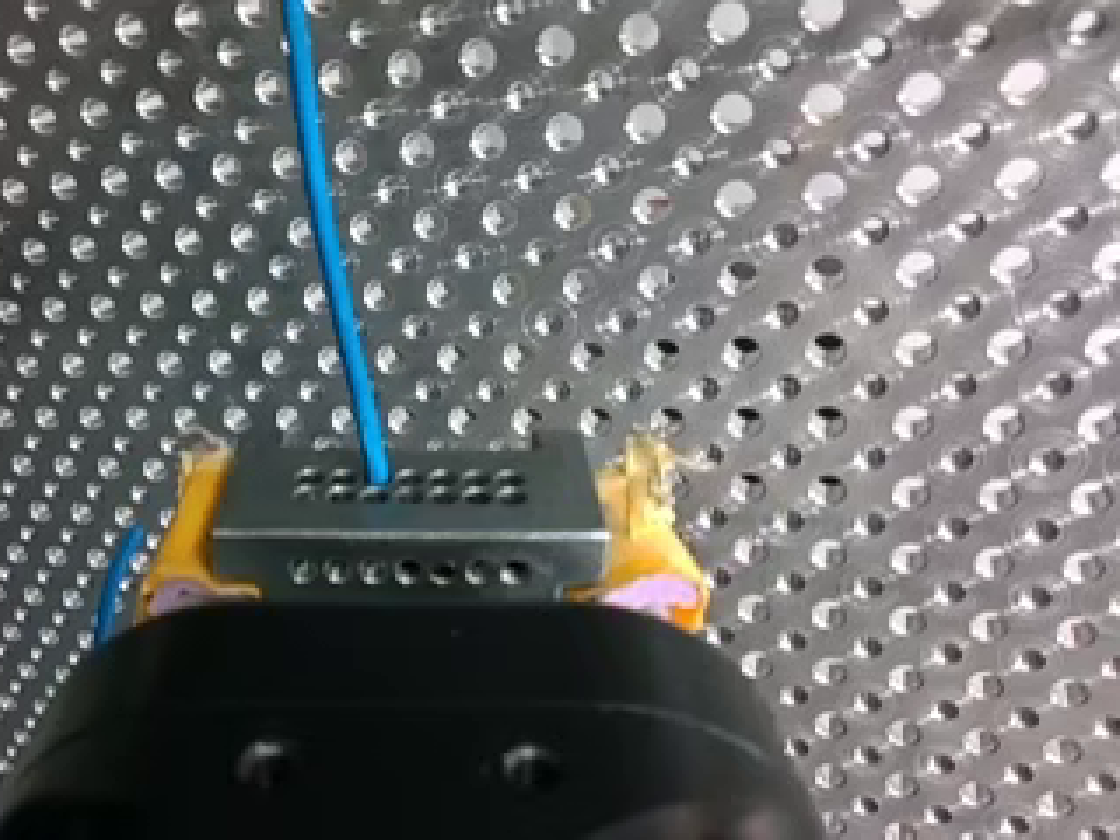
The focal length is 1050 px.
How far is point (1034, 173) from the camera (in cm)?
23.0
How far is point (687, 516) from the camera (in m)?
0.303
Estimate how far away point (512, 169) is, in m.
0.274
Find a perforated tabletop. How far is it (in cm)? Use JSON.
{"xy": [803, 264], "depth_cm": 25.8}
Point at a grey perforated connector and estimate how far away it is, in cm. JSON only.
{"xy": [404, 544], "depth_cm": 11.3}
